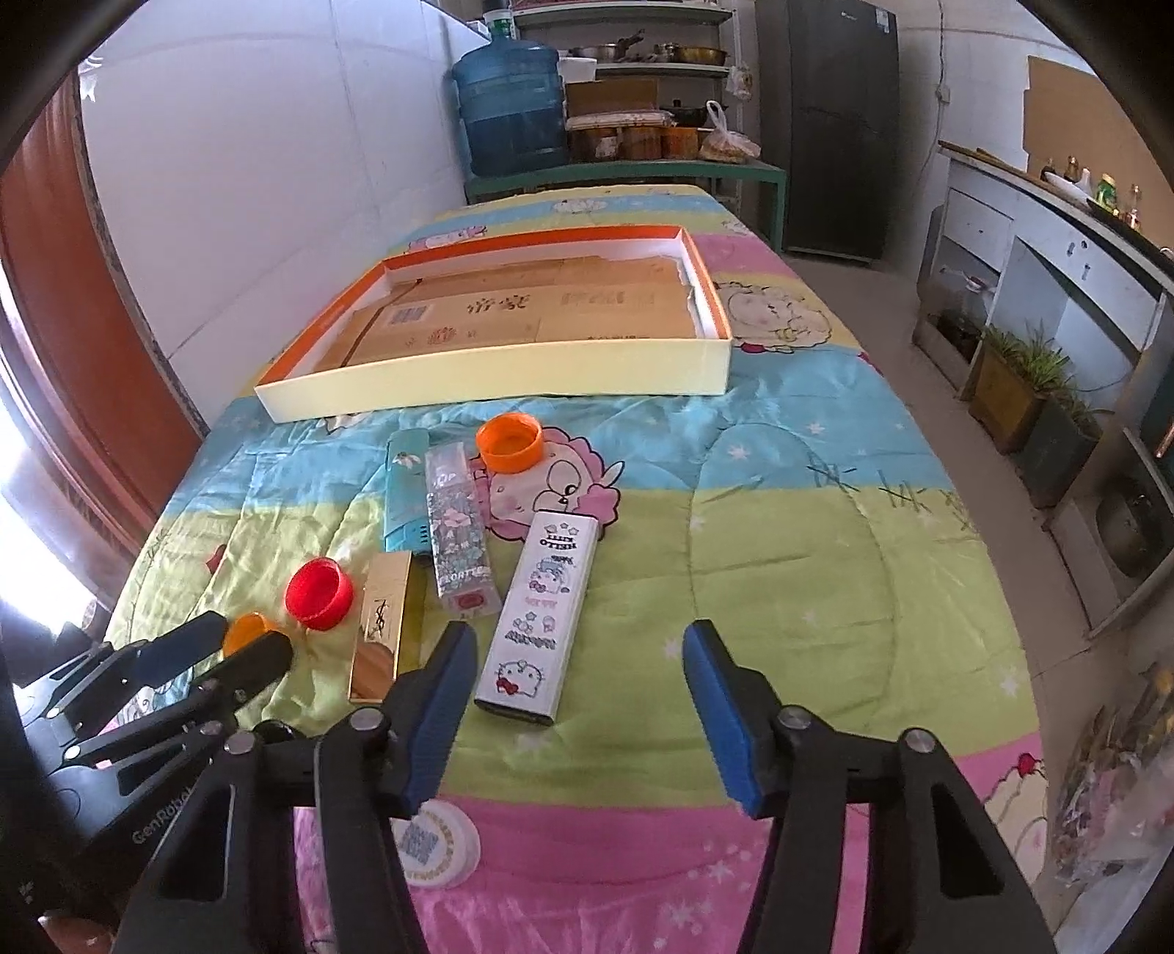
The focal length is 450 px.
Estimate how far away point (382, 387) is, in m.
0.24
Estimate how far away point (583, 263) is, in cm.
36.4
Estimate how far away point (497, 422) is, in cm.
21.3
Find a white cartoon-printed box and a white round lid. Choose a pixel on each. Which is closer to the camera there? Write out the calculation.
White cartoon-printed box: pixel (527, 657), depth ≈ 13.7 cm
White round lid: pixel (438, 846), depth ≈ 9.8 cm
Depths: 9.8 < 13.7
Closer to the camera: white round lid
